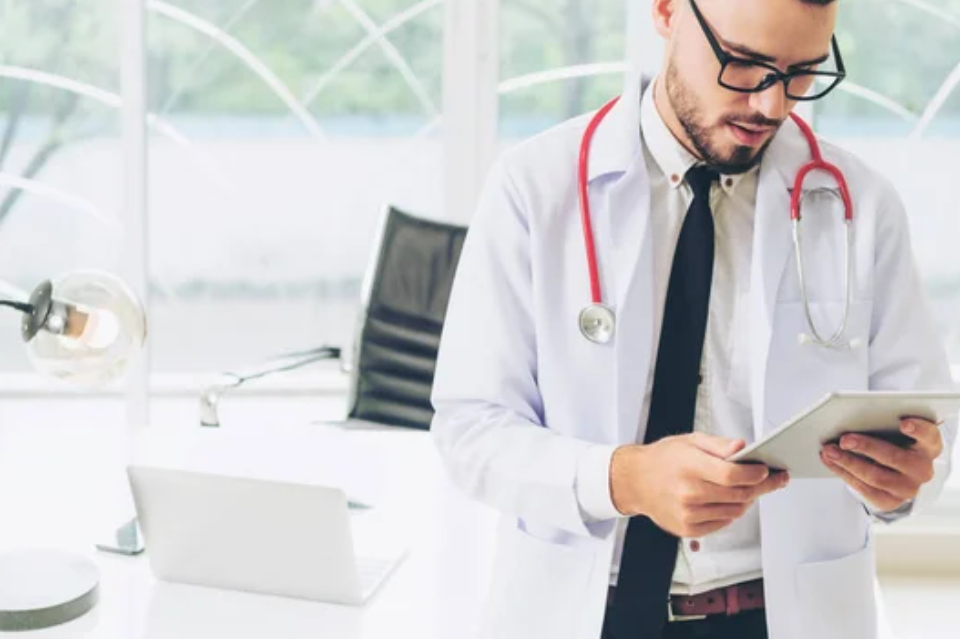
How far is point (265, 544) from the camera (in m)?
1.580
